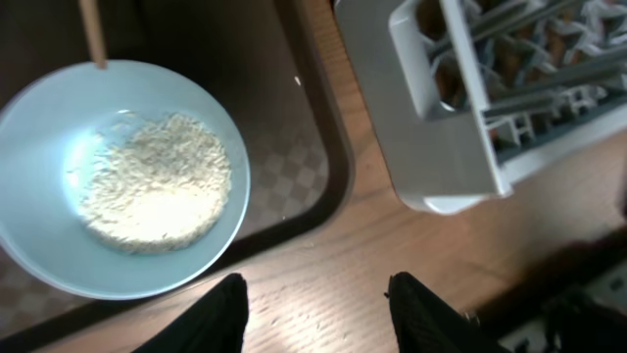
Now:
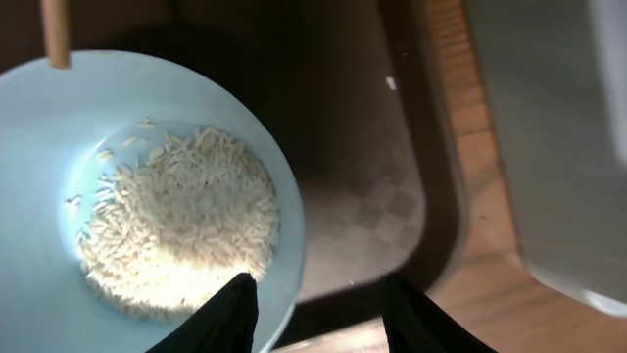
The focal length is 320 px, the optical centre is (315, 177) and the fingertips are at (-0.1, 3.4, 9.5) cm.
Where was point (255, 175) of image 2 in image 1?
[211, 144]
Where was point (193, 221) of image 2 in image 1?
[171, 174]
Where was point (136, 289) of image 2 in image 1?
[128, 230]
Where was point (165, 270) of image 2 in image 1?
[153, 208]
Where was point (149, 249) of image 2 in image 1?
[140, 196]
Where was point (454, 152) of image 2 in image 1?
[341, 125]
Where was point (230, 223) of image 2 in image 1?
[197, 174]
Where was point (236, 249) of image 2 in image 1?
[203, 191]
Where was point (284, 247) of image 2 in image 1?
[235, 190]
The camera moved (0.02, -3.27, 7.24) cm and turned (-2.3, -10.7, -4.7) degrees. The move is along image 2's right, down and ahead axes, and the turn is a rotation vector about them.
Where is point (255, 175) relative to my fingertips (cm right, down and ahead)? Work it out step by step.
Match in image 1: (211, 144)
Lens distortion: small
Corrected for the turn = (211, 144) rotated by (2.3, 10.7, 4.7) degrees = (277, 127)
Disparity in y = 127 − 175 = -48 px
Pixels from centre = 127 − 177 = -50 px
Depth = (focal length × move down − pixels from centre × move ahead) ÷ disparity = (320 × (-3.27) − (-50) × 7.24) ÷ (-48) = (-1046.4 − (-362)) ÷ (-48) = -684.4 ÷ (-48) = 14.3 cm
Right of the camera = (x − centre x) × depth ÷ focal length = (255 − 315) × 14.3 ÷ 320 = -2.7 cm
Down from the camera = (y − centre y) × depth ÷ focal length = (175 − 177) × 14.3 ÷ 320 = -0.1 cm
Offset = (right, down, depth) − fingertips = (-2.7, -0.1, 14.3) − (-0.1, 3.4, 9.5) = (-2.6, -3.5, 4.8) cm
Between the fingers? no
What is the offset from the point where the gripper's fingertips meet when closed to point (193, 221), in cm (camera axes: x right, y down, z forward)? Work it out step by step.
Match in image 1: (171, 174)
Lens distortion: small
Corrected for the turn = (171, 174) rotated by (2.3, 10.7, 4.7) degrees = (239, 153)
Disparity in y = 153 − 221 = -68 px
Pixels from centre = 153 − 177 = -24 px
Depth = (focal length × move down − pixels from centre × move ahead) ÷ disparity = (320 × (-3.27) − (-24) × 7.24) ÷ (-68) = (-1046.4 − (-173.76)) ÷ (-68) = -872.64 ÷ (-68) = 12.8 cm
Right of the camera = (x − centre x) × depth ÷ focal length = (193 − 315) × 12.8 ÷ 320 = -4.9 cm
Down from the camera = (y − centre y) × depth ÷ focal length = (221 − 177) × 12.8 ÷ 320 = 1.8 cm
Offset = (right, down, depth) − fingertips = (-4.9, 1.8, 12.8) − (-0.1, 3.4, 9.5) = (-4.8, -1.6, 3.3) cm
Between the fingers? no
